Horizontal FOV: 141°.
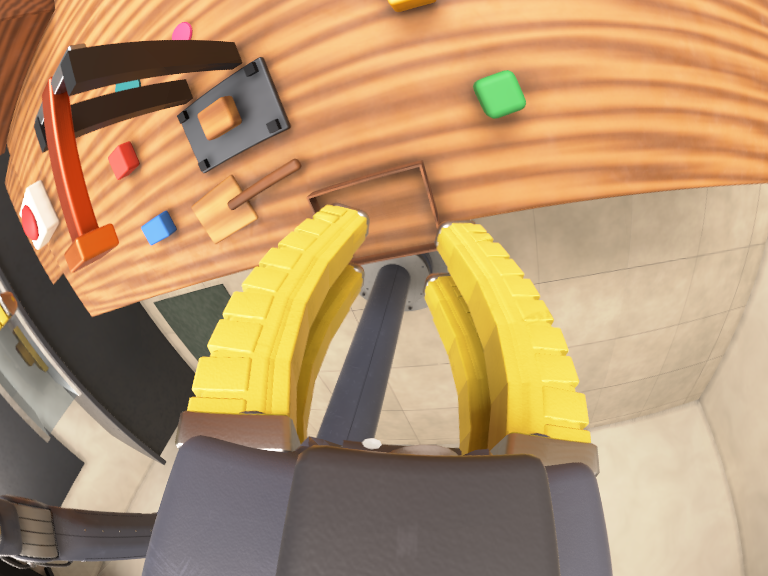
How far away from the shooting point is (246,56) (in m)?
0.329

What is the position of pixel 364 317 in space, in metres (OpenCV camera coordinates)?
(-0.068, 0.102, 1.076)

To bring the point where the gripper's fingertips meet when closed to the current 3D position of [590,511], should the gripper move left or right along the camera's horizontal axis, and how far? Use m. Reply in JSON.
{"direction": "right", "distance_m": 0.034}

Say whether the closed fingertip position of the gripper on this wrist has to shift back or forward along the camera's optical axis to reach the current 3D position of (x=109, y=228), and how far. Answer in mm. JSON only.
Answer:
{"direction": "forward", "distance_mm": 53}

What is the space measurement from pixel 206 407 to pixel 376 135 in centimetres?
39.7

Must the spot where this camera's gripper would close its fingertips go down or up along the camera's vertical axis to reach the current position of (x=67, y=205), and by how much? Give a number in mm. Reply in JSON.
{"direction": "up", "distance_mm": 60}

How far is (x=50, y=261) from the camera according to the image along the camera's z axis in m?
0.926

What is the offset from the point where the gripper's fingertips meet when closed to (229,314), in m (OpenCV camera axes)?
(-0.049, 0.021, -0.069)

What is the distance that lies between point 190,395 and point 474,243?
331.7 cm

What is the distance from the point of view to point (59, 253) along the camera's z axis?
0.732 m

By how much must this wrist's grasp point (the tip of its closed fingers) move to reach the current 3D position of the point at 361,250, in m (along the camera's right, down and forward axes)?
(-0.042, -0.045, 0.339)

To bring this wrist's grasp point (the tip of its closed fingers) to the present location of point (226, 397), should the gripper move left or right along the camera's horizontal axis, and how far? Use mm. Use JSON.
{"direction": "left", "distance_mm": 41}

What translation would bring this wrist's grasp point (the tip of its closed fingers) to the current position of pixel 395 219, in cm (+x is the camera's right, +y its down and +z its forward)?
(1.0, -8.5, 29.7)

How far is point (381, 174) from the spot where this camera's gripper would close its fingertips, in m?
0.274

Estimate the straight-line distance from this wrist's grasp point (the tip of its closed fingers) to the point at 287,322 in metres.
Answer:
0.077

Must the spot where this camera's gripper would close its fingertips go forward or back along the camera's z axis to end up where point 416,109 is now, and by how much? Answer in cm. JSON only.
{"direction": "forward", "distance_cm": 20.3}

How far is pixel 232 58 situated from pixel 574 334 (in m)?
1.858

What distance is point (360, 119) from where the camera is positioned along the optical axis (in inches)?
14.56

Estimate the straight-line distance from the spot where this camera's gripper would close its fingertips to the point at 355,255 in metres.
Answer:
0.352

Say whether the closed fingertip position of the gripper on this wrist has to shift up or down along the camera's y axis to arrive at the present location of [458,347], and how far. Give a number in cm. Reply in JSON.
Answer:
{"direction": "down", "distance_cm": 3.8}
